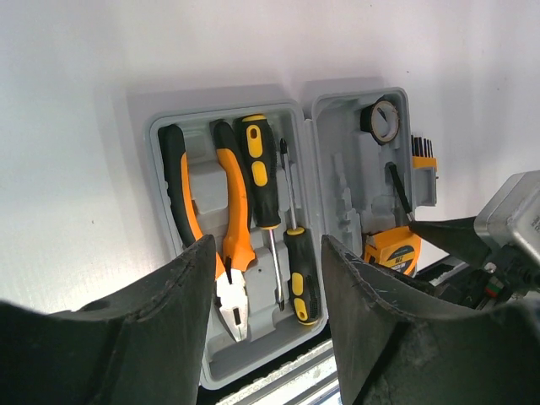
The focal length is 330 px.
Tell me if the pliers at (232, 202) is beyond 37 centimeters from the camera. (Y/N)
N
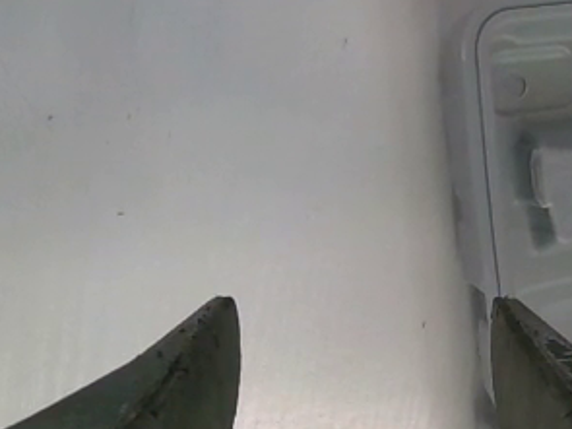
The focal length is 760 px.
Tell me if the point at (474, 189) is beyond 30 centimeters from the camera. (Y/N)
N
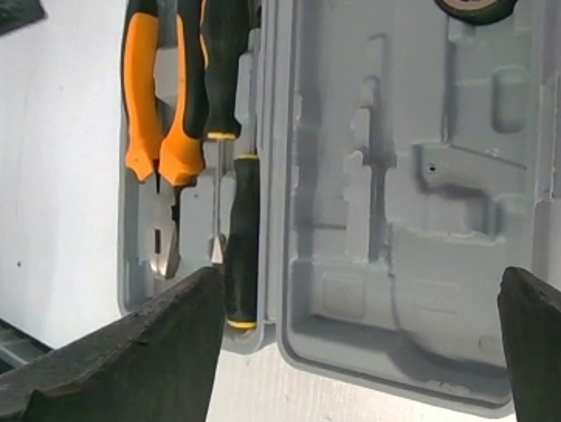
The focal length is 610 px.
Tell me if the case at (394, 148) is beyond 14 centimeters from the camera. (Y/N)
Y
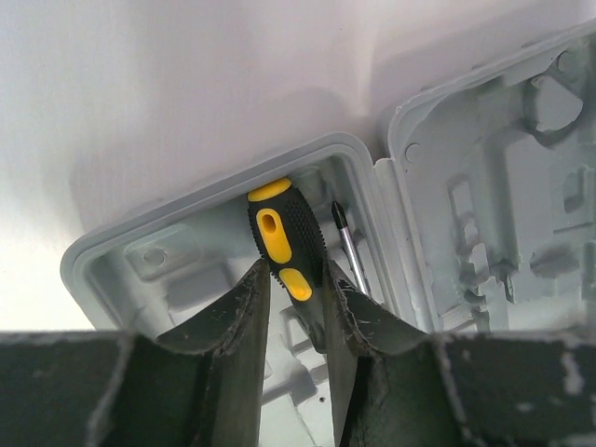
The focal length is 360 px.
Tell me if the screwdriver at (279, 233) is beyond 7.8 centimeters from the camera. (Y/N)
Y
